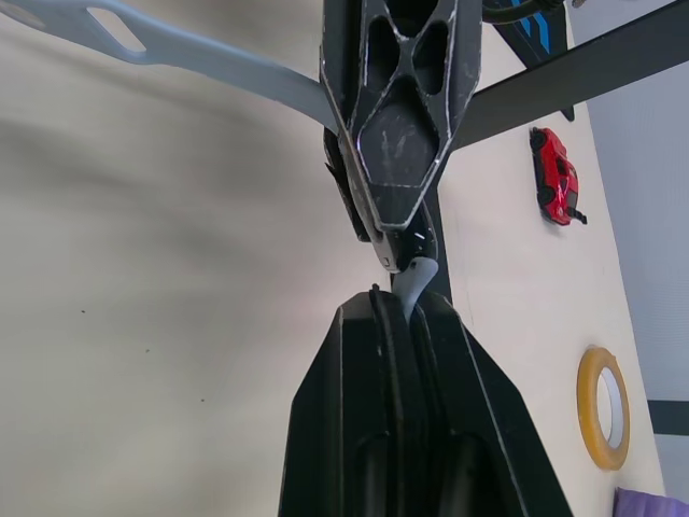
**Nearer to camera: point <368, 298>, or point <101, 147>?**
point <368, 298>

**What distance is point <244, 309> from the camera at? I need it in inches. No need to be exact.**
7 inches

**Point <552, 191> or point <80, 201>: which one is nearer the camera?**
point <80, 201>

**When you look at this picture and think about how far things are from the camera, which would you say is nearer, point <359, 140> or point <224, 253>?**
point <359, 140>

